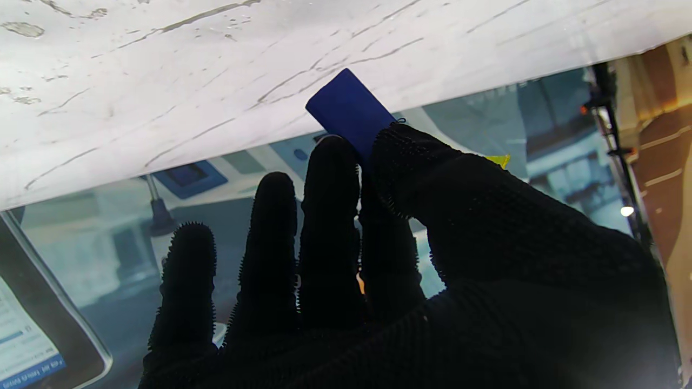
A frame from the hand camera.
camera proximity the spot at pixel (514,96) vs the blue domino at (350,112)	the blue domino at (350,112)
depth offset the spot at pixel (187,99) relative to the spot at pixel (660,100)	-86 centimeters
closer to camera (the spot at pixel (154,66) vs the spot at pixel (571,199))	the spot at pixel (154,66)
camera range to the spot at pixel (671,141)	106 centimeters
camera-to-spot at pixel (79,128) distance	17 centimeters
